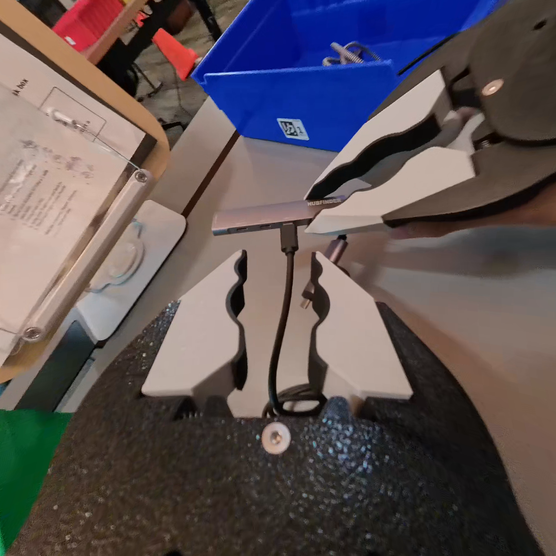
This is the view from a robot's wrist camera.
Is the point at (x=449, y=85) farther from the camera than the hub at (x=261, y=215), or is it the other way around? The hub at (x=261, y=215), by depth.
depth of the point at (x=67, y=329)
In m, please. 0.40 meters or so.
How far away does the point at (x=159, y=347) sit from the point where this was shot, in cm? Roughly 7 centimeters.
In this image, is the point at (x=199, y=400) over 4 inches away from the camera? No.
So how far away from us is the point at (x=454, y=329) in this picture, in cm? The camera is 18 centimeters from the point at (x=454, y=329).
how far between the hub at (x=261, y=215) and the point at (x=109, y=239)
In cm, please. My estimate is 19 centimeters.
